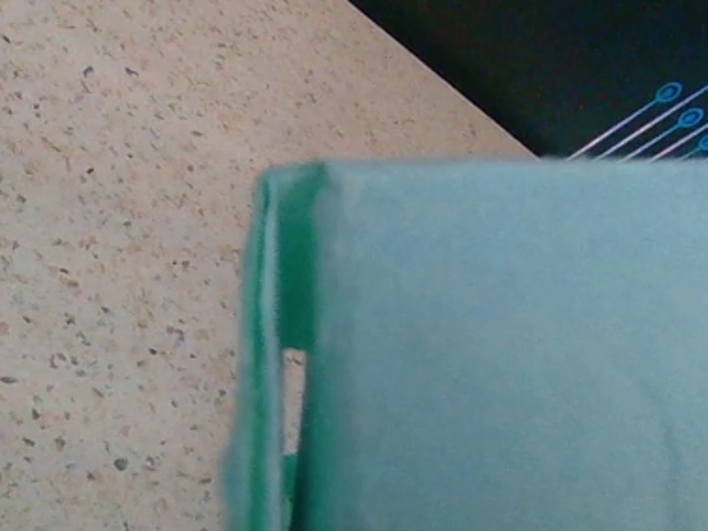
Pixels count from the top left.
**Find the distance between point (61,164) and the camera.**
19.6 cm

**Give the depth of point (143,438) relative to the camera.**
17.0 cm

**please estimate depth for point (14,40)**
20.7 cm

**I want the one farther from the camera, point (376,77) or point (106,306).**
point (376,77)

